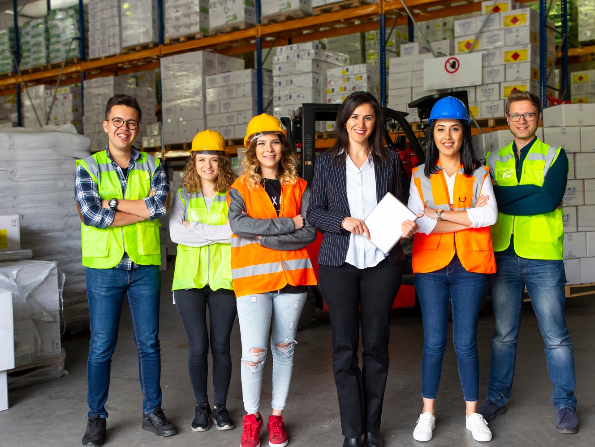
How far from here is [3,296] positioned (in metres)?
4.07

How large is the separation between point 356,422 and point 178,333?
334 cm

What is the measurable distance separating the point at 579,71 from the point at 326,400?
11.6 metres

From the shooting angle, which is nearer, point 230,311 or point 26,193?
point 230,311

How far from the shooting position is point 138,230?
3.37 metres

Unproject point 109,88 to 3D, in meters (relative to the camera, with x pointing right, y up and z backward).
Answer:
(-3.22, 2.32, -11.50)

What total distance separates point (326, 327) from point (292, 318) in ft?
10.6

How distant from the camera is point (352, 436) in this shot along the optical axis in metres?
3.12

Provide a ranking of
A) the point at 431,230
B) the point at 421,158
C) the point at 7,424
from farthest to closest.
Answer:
1. the point at 421,158
2. the point at 7,424
3. the point at 431,230

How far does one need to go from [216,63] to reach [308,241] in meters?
7.74

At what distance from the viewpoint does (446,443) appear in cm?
327

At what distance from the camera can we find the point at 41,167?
240 inches

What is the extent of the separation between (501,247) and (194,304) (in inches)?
63.2

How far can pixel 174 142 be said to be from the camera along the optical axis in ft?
34.2

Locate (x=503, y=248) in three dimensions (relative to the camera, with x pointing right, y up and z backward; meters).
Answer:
(1.07, -0.13, -3.33)

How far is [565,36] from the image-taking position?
318 inches

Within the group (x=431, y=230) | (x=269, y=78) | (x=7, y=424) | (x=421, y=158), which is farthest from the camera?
(x=269, y=78)

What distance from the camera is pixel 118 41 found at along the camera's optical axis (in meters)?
11.3

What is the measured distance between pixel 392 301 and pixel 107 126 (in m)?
1.67

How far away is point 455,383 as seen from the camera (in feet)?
13.9

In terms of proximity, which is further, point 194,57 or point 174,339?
point 194,57

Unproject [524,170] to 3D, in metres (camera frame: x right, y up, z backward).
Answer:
(1.17, 0.27, -3.31)

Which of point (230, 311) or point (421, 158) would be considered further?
point (421, 158)
